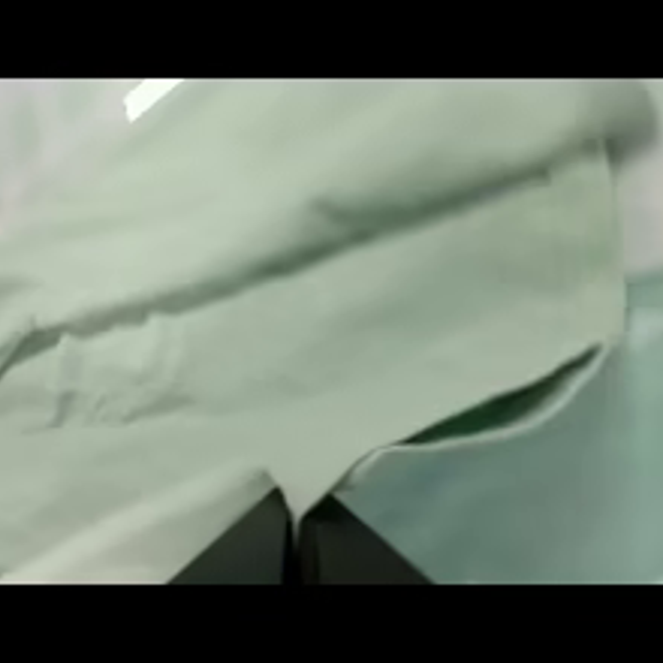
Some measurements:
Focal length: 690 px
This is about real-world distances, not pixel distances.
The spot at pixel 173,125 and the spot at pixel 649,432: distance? roughly 29.4 cm
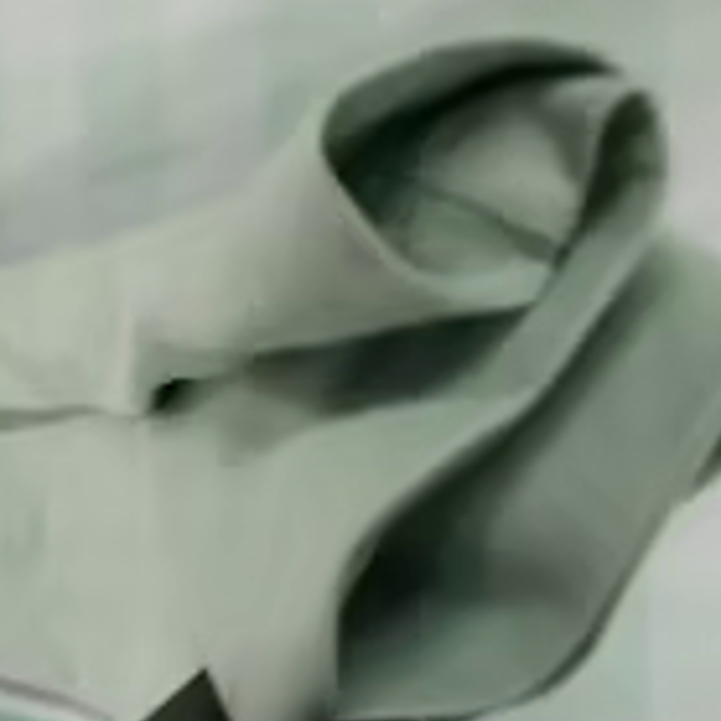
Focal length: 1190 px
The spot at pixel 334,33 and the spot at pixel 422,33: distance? roughly 2.8 cm
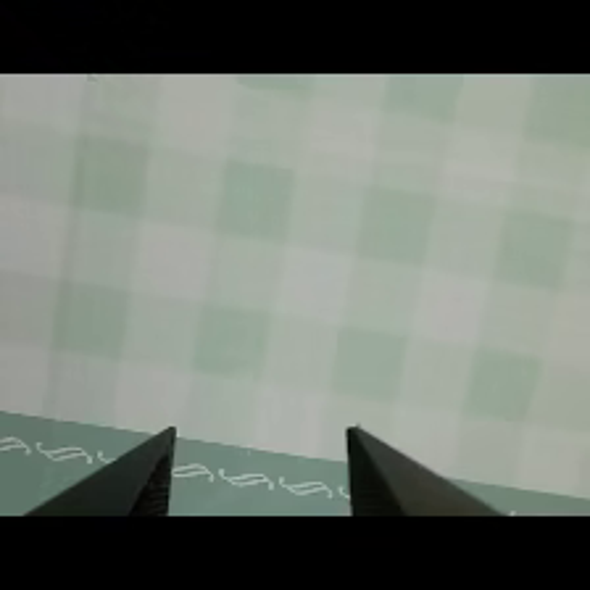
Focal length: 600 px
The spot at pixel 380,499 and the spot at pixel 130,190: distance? roughly 22.7 cm
